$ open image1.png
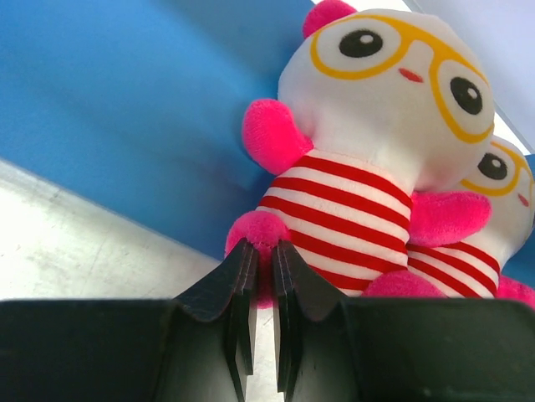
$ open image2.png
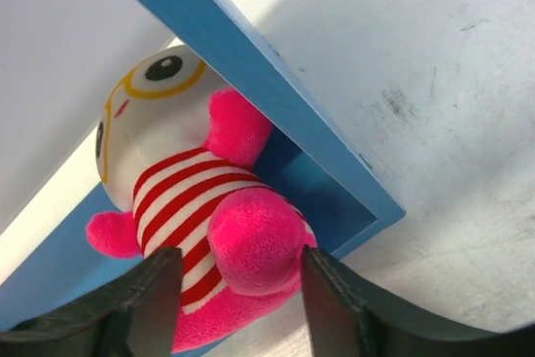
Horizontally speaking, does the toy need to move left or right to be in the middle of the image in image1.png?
left
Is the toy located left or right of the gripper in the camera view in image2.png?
left
